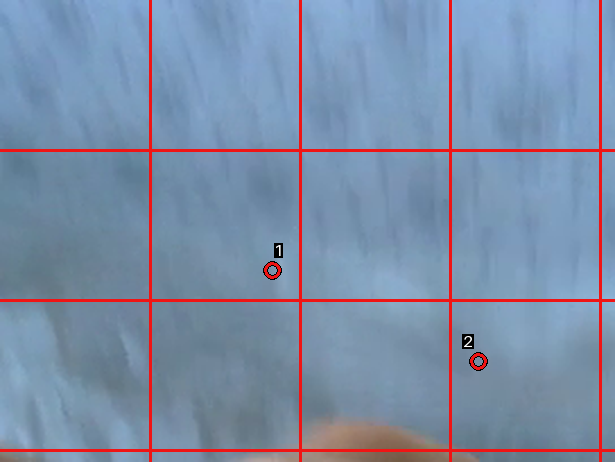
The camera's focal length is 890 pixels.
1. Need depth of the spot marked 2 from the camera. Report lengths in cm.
The camera is 49.6 cm from the spot marked 2.
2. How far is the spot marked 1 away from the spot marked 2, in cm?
My estimate is 15.9 cm.
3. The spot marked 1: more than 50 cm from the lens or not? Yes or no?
Yes.
